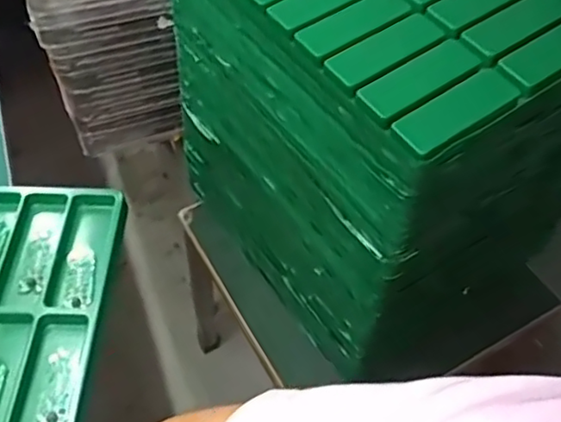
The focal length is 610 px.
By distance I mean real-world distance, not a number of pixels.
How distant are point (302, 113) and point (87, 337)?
26.4 centimetres

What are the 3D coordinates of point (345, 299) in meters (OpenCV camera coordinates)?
(0.068, 0.093, 0.661)

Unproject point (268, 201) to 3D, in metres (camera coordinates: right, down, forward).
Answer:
(-0.014, -0.012, 0.719)

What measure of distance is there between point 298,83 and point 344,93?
0.200 ft

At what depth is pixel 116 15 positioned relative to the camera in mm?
812

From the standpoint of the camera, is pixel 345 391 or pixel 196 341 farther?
pixel 196 341

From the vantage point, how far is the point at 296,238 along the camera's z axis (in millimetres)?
699

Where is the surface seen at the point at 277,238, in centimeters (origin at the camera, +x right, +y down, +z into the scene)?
(-0.5, 3.3, 74.7)

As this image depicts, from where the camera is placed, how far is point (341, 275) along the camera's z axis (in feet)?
2.11

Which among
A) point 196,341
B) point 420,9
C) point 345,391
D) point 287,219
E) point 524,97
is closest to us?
point 345,391

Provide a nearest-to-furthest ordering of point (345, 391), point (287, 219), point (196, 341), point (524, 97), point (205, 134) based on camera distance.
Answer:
1. point (345, 391)
2. point (524, 97)
3. point (287, 219)
4. point (205, 134)
5. point (196, 341)

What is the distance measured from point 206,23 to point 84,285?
30.6cm

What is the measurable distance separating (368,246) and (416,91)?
0.16 m

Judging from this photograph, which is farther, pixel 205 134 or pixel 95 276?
pixel 205 134

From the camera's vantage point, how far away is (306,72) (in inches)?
20.43

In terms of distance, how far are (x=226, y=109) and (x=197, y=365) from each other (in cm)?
72.4

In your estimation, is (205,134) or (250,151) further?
(205,134)

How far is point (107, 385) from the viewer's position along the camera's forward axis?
3.715ft

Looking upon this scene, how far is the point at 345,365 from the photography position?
737 millimetres

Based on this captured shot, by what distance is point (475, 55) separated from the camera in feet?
1.67

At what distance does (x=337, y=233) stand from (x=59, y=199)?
26.4 centimetres

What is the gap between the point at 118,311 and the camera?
1.25m

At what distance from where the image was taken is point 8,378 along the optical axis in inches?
17.75
